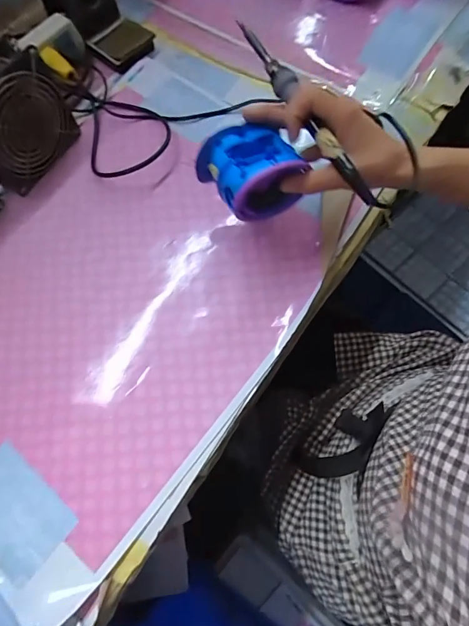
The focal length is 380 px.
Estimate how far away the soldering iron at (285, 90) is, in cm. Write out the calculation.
Opposite edges: (244, 25), (368, 205)
Real size parallel to the image plane ≈ 19.1 cm
Apparent size = √((368 - 244)² + (205 - 25)²) = 219 px
Depth = focal length · real size / apparent size = 380 · 19.1 / 219 = 33.1 cm
